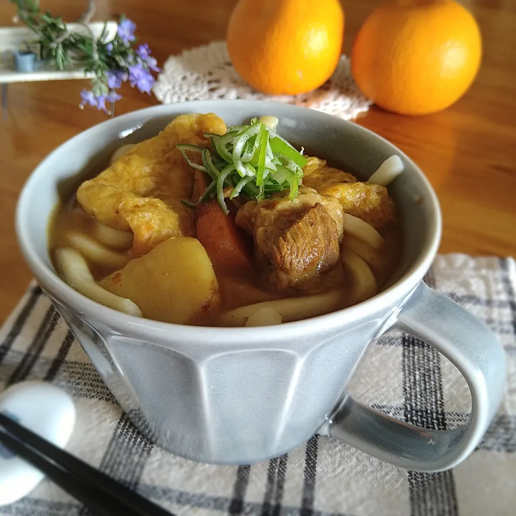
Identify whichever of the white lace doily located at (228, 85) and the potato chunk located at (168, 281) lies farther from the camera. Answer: The white lace doily
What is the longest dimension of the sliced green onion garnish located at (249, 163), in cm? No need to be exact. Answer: 4 cm
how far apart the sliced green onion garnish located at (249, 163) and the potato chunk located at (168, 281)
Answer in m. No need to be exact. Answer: 0.05 m
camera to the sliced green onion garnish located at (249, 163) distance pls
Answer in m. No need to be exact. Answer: 0.23 m
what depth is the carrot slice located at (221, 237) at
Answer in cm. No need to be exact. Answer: 23 cm
